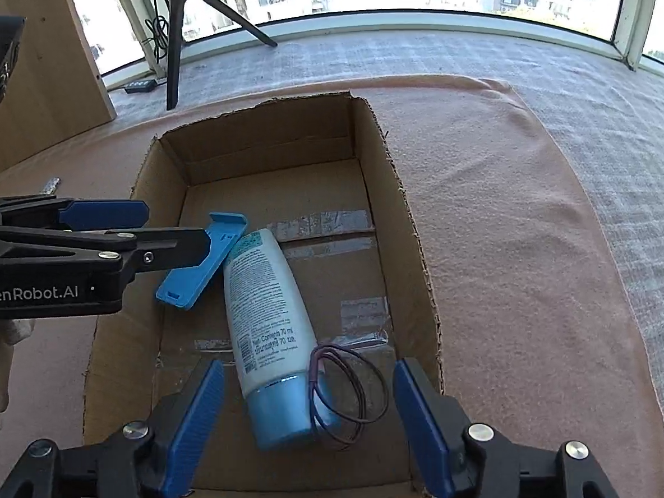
> Does the white lotion bottle located at [272, 336] come in narrower than 2 cm? Format: JSON
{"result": false}
> which way does the cardboard box located at [306, 166] move in the image to get to the white lotion bottle located at [272, 336], up or down? Format: JSON
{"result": "down"}
> Is the cardboard box located at [306, 166] closer to the camera than the white lotion bottle located at [272, 336]? Answer closer if so, farther if not. Format: JSON
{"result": "farther"}
